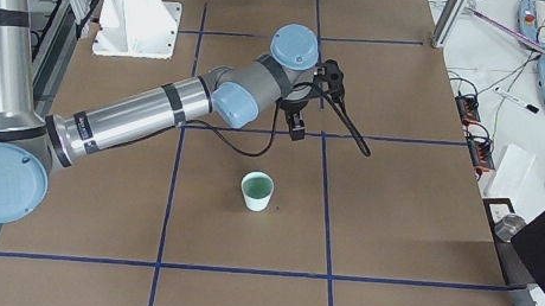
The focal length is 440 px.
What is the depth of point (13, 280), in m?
1.004
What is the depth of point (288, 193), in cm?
112.7
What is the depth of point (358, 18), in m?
1.523
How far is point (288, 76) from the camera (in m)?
0.717
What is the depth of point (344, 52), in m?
1.435
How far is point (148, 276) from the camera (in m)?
1.007
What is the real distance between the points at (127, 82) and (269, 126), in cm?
46.6
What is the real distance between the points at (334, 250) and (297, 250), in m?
0.087
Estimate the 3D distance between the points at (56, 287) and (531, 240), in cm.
105.1
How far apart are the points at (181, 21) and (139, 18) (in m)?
0.177
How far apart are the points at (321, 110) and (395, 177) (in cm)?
28.5
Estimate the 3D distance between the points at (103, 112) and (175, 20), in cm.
80.2
